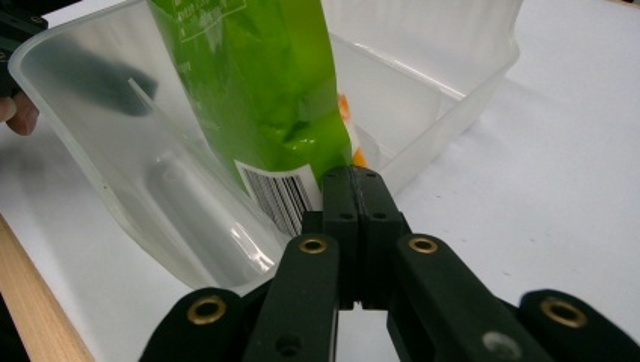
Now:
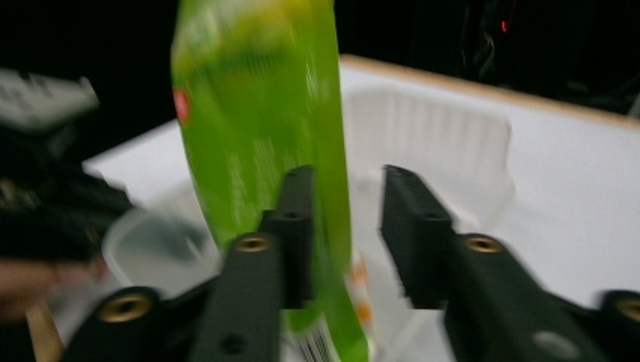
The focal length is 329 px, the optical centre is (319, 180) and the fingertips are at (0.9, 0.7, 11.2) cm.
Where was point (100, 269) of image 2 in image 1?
[22, 110]
